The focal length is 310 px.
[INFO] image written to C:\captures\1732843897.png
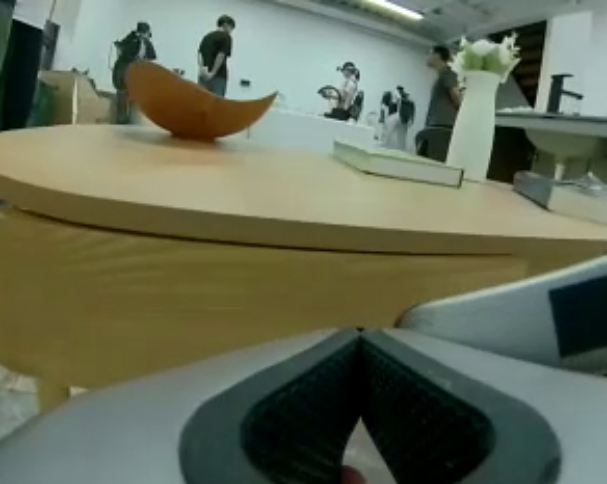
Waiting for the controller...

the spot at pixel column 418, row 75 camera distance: 478 centimeters.
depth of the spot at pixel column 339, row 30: 436 centimeters.
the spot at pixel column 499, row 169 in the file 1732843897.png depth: 144 centimeters.
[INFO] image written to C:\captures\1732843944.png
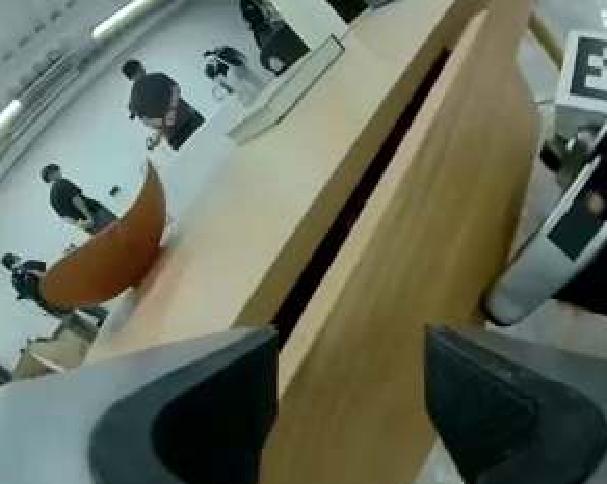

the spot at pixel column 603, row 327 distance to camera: 32 centimeters.
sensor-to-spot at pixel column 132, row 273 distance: 38 centimeters.
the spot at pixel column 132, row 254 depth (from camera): 36 centimeters.
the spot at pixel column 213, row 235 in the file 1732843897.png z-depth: 17 centimeters.
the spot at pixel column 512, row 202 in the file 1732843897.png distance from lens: 38 centimeters.
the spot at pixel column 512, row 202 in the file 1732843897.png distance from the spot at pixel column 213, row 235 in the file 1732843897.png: 41 centimeters.
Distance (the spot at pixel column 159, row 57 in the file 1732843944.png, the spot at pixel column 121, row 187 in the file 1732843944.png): 207 centimeters.
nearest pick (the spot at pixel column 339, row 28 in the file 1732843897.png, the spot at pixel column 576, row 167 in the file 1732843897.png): The spot at pixel column 576, row 167 in the file 1732843897.png.
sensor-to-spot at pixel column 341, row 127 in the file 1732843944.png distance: 18 centimeters.
